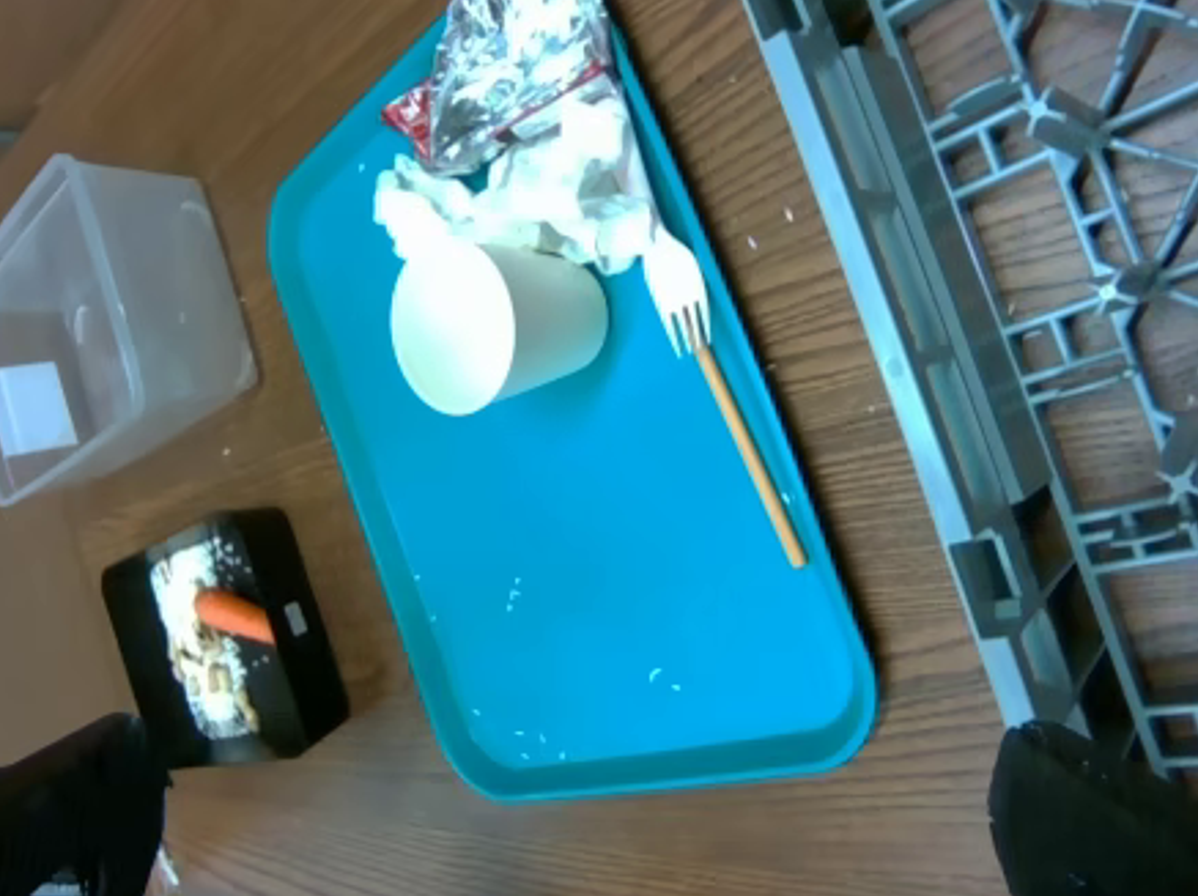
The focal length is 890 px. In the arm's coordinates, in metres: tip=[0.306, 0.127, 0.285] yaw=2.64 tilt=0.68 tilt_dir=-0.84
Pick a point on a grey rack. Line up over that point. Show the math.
Grey rack: at (982, 365)
Spot straight below the gripper: (1062, 405)
Gap right in the picture ≈ -0.019 m
Gap up in the picture ≈ 0.016 m
Picture right, in the arm's axes = (cos(yaw), sin(yaw)) = (cos(2.64), sin(2.64)) = (-0.877, 0.481)
Picture up, in the arm's axes = (-sin(yaw), cos(yaw)) = (-0.481, -0.877)
Move = gap right * picture right + gap up * picture up = -0.019 * (-0.877, 0.481) + 0.016 * (-0.481, -0.877) = (0.009, -0.023) m
Target = tip + move = (0.306, 0.127) + (0.009, -0.023) = (0.315, 0.104) m
Length of the move = sqrt(0.009^2 + (-0.023)^2) = 0.025 m
Lined up to begin with (within 0.02 m)? 0.025 >= 0.02, so no
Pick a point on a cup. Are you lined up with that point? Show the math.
Cup: at (494, 308)
Spot straight below the gripper: (1062, 405)
Gap right in the picture ≈ -0.202 m
Gap up in the picture ≈ 0.028 m
Picture right, in the arm's axes = (cos(yaw), sin(yaw)) = (cos(2.64), sin(2.64)) = (-0.877, 0.481)
Picture up, in the arm's axes = (-sin(yaw), cos(yaw)) = (-0.481, -0.877)
Move = gap right * picture right + gap up * picture up = -0.202 * (-0.877, 0.481) + 0.028 * (-0.481, -0.877) = (0.164, -0.122) m
Target = tip + move = (0.306, 0.127) + (0.164, -0.122) = (0.470, 0.005) m
Length of the move = sqrt(0.164^2 + (-0.122)^2) = 0.204 m
Lined up (within 0.02 m)? 0.204 >= 0.02, so no
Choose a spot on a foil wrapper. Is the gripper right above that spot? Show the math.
Foil wrapper: at (524, 31)
Spot straight below the gripper: (1062, 405)
Gap right in the picture ≈ -0.229 m
Gap up in the picture ≈ 0.148 m
Picture right, in the arm's axes = (cos(yaw), sin(yaw)) = (cos(2.64), sin(2.64)) = (-0.877, 0.481)
Picture up, in the arm's axes = (-sin(yaw), cos(yaw)) = (-0.481, -0.877)
Move = gap right * picture right + gap up * picture up = -0.229 * (-0.877, 0.481) + 0.148 * (-0.481, -0.877) = (0.130, -0.240) m
Target = tip + move = (0.306, 0.127) + (0.130, -0.240) = (0.436, -0.113) m
Length of the move = sqrt(0.130^2 + (-0.240)^2) = 0.273 m
Lined up (within 0.02 m)? 0.273 >= 0.02, so no
